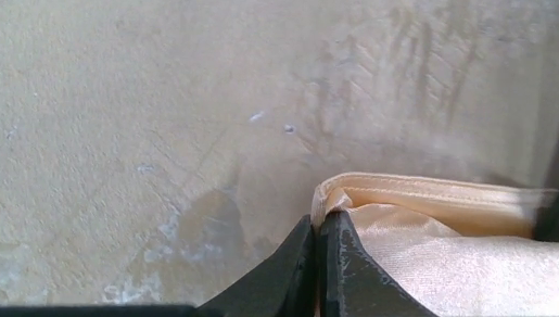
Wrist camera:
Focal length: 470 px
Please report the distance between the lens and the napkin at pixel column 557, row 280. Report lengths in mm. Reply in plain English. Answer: The napkin at pixel column 557, row 280 sits 165 millimetres from the camera.
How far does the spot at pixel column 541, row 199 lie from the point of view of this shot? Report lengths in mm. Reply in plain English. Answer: Seen from the camera, the spot at pixel column 541, row 199 lies at a depth of 181 millimetres.
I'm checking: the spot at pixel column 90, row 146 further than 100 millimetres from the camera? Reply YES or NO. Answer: YES
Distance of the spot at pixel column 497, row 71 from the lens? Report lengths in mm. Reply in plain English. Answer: The camera depth at the spot at pixel column 497, row 71 is 186 millimetres.
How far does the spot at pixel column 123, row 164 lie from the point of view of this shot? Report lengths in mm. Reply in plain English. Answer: From the look of it, the spot at pixel column 123, row 164 is 177 millimetres from the camera.
